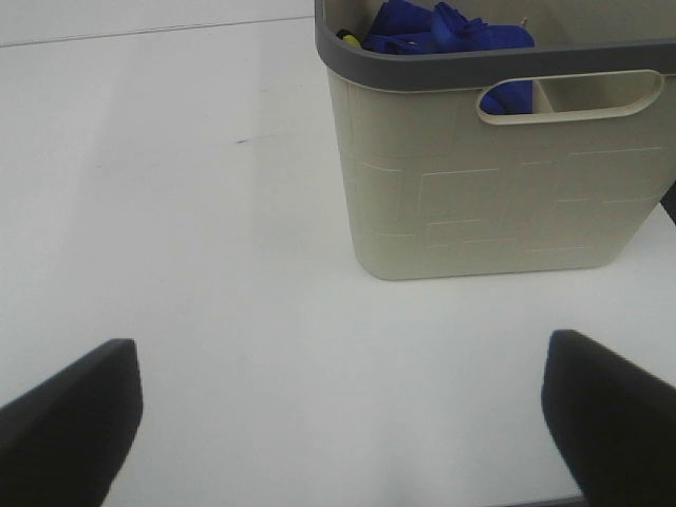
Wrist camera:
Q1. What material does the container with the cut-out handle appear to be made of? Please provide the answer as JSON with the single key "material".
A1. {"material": "plastic"}

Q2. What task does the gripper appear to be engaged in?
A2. The open gripper appears to be positioned over a white surface near a bin of items, possibly to pick items from the bin or place them in it.

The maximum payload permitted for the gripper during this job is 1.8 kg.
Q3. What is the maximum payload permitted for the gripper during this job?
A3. The maximum payload permitted for the gripper is 1.8 kg.

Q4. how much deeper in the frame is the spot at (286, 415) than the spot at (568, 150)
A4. 5.6 centimeters more distance.

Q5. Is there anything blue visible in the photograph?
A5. Yes, there is.

